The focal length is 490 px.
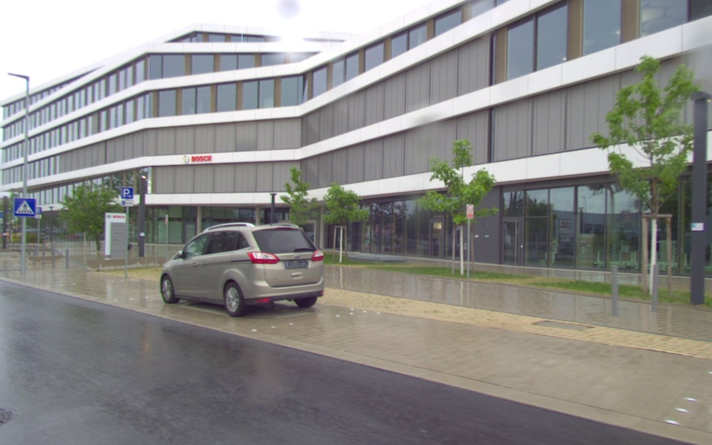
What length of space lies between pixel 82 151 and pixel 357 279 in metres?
69.1

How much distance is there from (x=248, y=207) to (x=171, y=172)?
30.1ft

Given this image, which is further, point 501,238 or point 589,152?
point 501,238

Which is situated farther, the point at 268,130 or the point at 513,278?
the point at 268,130

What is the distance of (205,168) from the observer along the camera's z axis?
5413 cm

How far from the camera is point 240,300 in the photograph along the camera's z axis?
856 centimetres

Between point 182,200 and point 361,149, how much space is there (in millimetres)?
25034

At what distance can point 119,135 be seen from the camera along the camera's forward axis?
62.2 metres

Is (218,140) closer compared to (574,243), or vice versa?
(574,243)

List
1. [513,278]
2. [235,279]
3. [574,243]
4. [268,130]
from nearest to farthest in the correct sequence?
1. [235,279]
2. [513,278]
3. [574,243]
4. [268,130]

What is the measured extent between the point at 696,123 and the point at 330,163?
115 ft

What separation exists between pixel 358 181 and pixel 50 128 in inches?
2548

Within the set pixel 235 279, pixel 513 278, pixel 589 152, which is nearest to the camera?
pixel 235 279

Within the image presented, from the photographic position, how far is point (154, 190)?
57.2 meters

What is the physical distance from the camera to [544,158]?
2357cm

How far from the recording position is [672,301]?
1045 centimetres

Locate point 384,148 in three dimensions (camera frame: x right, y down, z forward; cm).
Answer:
(214, -537, 3646)

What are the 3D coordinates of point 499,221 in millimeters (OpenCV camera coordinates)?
(8166, -46, 27347)

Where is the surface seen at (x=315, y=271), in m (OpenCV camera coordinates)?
(-0.76, 0.91, 9.27)

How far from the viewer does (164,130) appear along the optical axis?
5646 centimetres

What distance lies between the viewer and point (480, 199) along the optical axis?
18.5 metres

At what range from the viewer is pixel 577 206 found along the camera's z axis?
23.1 m

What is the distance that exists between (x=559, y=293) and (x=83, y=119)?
7690cm
